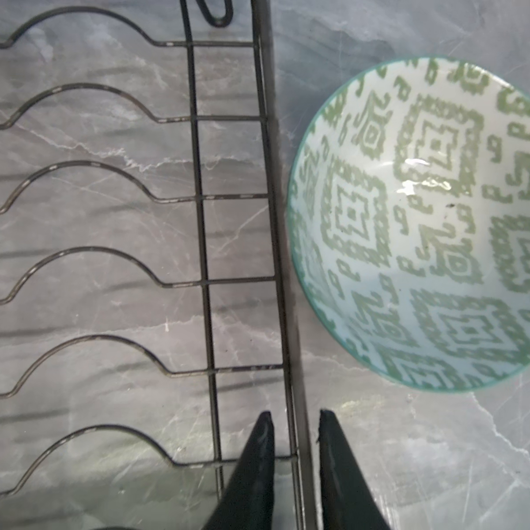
Relative to the gripper, how far over to the left or right is the pale green bowl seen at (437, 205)?
Answer:
Approximately 0.077 metres to the right.
Distance from the end of the fingers to the dish rack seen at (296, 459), please.
Answer:
Something like 0.070 metres.
Would moving the gripper 0.04 metres in its pointing direction leave it still before the pale green bowl? Answer yes or no.
Answer:
yes
Looking through the gripper camera, what's the vertical distance between the gripper's aim line and the pale green bowl?
Answer:
Move 0.040 metres up.
